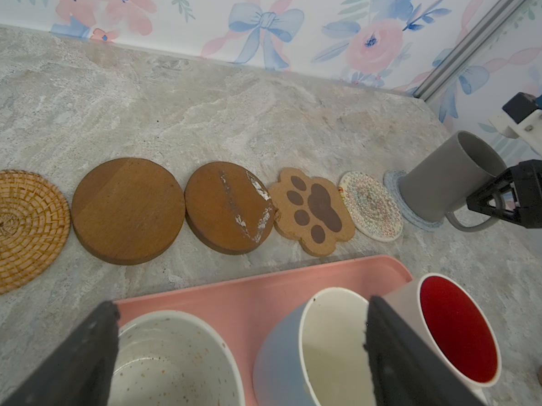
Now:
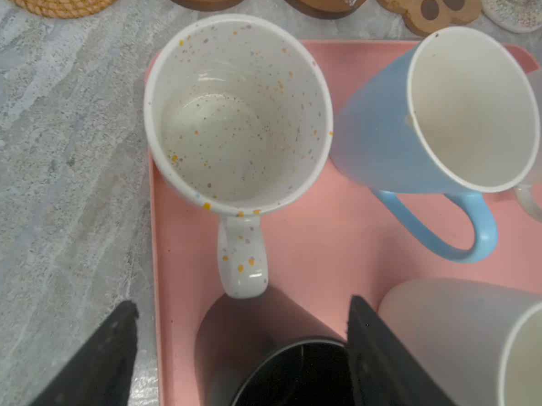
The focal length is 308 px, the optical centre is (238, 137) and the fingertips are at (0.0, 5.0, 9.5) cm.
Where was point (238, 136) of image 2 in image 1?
[163, 403]
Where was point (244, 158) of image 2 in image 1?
out of view
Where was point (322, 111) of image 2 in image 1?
[235, 390]
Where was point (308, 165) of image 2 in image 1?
out of view
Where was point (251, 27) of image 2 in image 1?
[169, 319]
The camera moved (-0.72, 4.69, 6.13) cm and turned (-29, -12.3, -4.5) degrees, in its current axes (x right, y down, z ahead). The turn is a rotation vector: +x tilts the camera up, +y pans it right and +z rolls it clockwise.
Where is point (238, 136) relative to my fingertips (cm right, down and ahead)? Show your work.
Match in image 1: (163, 403)
Lens distortion: small, but non-square pixels can throw off triangulation
Depth by eye: about 22.8 cm
Right of the camera = (x - centre x) * depth / focal length = (238 - 238) * 22.8 / 308 = 0.0 cm
Down from the camera = (y - centre y) * depth / focal length = (136 - 137) * 22.8 / 308 = -0.1 cm
Offset = (right, down, depth) - fingertips = (0.0, -0.1, 22.8) - (0.0, 5.0, 9.5) = (0.0, -5.1, 13.3) cm
Would the fingertips close on that exact spot? no
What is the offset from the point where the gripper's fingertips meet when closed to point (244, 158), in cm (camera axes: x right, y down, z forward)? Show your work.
Match in image 1: out of view, so can't triangulate
Depth by eye: about 22.7 cm
Right of the camera: about 0.4 cm
Down from the camera: about 1.4 cm
Offset = (right, down, depth) - fingertips = (0.4, 1.4, 22.7) - (0.0, 5.0, 9.5) = (0.4, -3.6, 13.2) cm
Would the fingertips close on that exact spot? no
